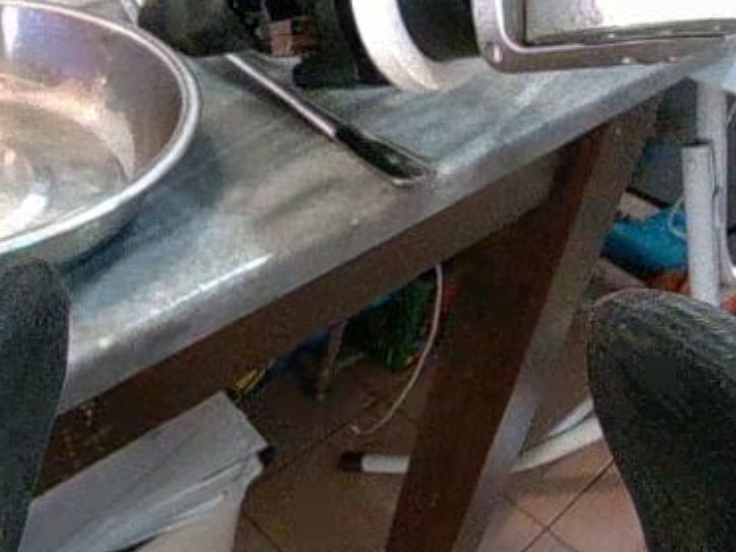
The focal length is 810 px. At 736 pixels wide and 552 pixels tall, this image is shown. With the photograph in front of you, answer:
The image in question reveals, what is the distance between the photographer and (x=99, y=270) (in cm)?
20.9

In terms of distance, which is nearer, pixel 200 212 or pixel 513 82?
pixel 200 212

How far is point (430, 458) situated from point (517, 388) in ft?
0.41

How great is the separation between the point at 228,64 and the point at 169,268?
5.01 inches

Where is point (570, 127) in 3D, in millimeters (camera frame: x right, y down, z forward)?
(79, -58, 325)

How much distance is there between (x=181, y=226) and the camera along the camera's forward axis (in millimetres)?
228

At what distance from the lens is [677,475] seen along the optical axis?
87 mm

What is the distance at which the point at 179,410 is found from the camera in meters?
0.24

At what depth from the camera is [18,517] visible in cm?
8.3

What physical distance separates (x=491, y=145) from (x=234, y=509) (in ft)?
1.98

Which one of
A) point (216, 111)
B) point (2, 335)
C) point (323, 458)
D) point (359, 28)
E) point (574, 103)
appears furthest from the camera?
point (323, 458)

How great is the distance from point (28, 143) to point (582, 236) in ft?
1.09

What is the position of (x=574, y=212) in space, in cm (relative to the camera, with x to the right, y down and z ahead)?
(11.2, -3.5, 45.5)

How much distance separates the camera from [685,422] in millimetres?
85

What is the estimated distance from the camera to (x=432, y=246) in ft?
1.03

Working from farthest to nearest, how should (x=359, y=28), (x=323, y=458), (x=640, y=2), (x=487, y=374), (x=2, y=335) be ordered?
(x=323, y=458)
(x=487, y=374)
(x=359, y=28)
(x=640, y=2)
(x=2, y=335)

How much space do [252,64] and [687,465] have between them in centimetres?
25.9

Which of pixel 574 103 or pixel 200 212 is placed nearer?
pixel 200 212

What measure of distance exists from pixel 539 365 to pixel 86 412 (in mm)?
412

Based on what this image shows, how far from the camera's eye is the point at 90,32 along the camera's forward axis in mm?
256

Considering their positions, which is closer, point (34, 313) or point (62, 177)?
point (34, 313)

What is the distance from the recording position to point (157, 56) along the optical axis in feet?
0.80

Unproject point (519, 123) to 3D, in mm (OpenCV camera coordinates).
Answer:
(55, -56, 305)
